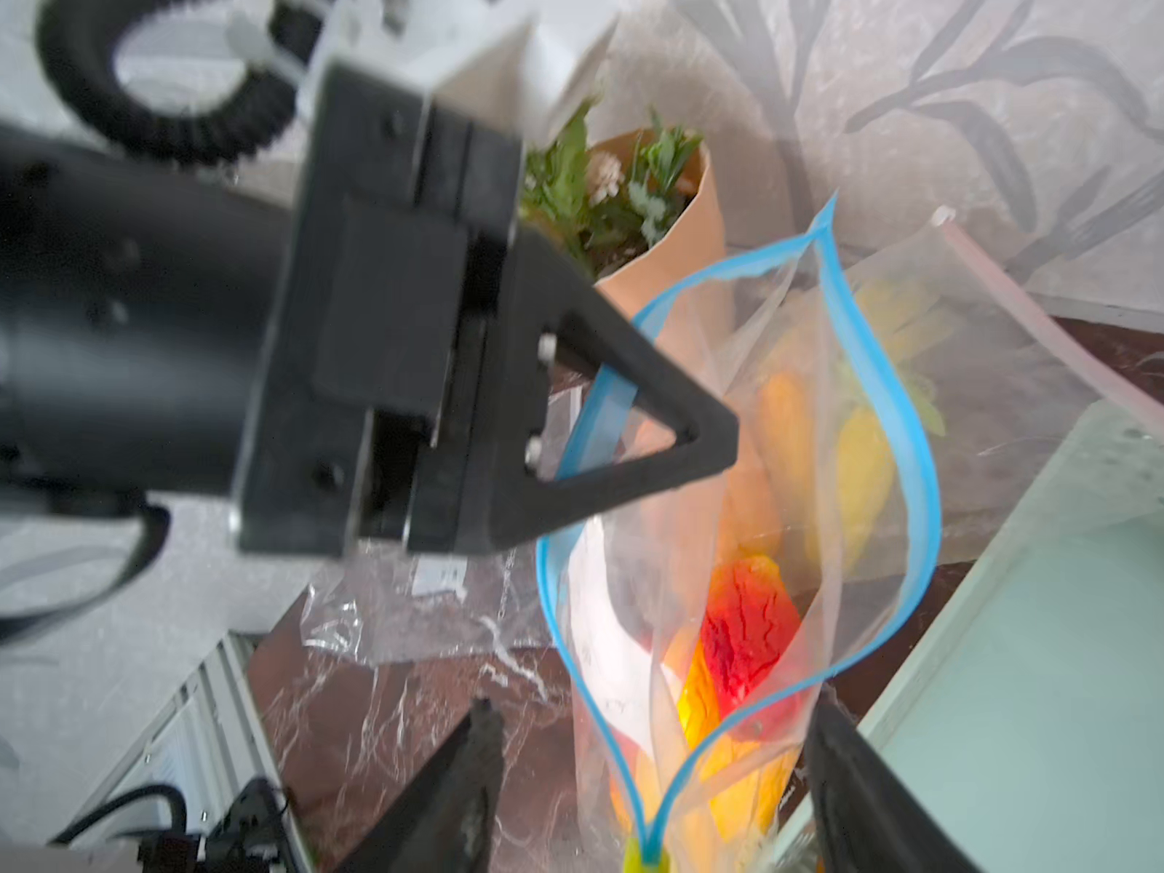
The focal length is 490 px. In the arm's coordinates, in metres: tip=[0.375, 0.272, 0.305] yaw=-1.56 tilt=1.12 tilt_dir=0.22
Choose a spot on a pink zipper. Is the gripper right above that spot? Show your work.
Pink zipper: pixel (1085, 361)
Spot straight below the gripper: (831, 784)
Offset right in the picture ≈ 0.197 m
Offset up in the picture ≈ 0.195 m
Picture right, in the arm's axes = (cos(yaw), sin(yaw)) = (cos(-1.56), sin(-1.56)) = (0.011, -1.000)
Picture up, in the arm's axes = (-sin(yaw), cos(yaw)) = (1.000, 0.011)
Move = offset right · picture right + offset up · picture up = 0.197 · (0.011, -1.000) + 0.195 · (1.000, 0.011) = (0.197, -0.195) m
Goal = tip + move = (0.375, 0.272) + (0.197, -0.195) = (0.572, 0.077) m
Length of the move = √(0.197² + (-0.195)²) = 0.277 m
Lined up (within 0.02 m)? 0.277 ≥ 0.02, so no
